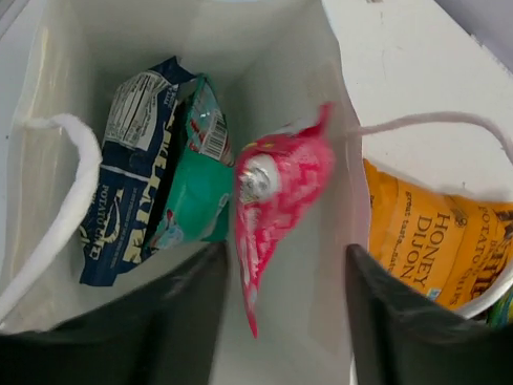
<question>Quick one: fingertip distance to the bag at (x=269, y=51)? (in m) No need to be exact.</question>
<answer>0.15 metres</answer>
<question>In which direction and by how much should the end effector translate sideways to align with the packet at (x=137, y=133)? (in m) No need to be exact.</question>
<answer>0.09 metres left</answer>
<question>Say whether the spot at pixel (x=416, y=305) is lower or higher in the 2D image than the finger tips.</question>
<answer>lower</answer>
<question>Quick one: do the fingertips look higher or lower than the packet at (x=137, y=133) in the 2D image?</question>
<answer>lower</answer>
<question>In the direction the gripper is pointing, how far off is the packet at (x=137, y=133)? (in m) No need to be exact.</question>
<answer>0.10 metres</answer>
